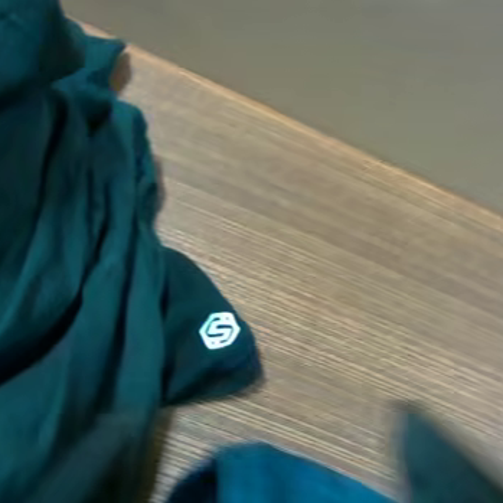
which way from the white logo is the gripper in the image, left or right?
right
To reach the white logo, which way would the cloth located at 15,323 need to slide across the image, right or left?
right
